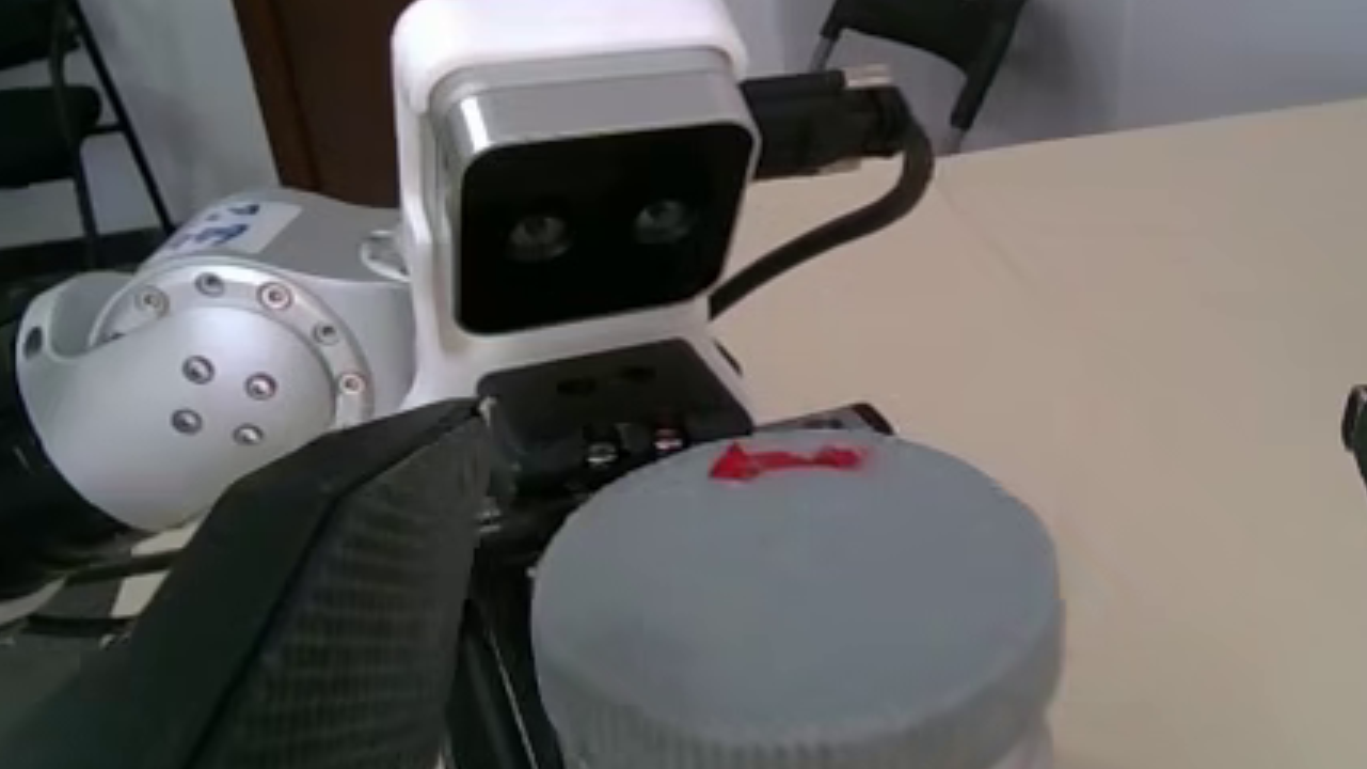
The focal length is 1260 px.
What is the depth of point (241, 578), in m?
0.067
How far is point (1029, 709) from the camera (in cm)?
10.1
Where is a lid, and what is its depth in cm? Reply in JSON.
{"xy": [801, 629], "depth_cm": 10.2}
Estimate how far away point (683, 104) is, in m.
0.174
